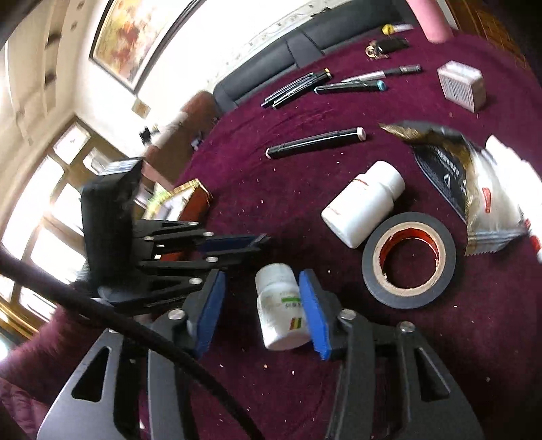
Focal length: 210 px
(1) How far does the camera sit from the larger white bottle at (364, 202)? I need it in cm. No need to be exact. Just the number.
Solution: 12
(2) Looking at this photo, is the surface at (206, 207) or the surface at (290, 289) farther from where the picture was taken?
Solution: surface at (206, 207)
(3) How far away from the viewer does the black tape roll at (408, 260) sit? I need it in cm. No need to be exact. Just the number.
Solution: 11
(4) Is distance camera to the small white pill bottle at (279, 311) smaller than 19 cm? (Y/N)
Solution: Y
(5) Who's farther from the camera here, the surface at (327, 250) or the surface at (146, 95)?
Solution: surface at (146, 95)
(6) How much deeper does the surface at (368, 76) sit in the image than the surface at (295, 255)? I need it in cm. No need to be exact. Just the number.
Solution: 6
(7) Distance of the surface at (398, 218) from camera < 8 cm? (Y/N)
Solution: N
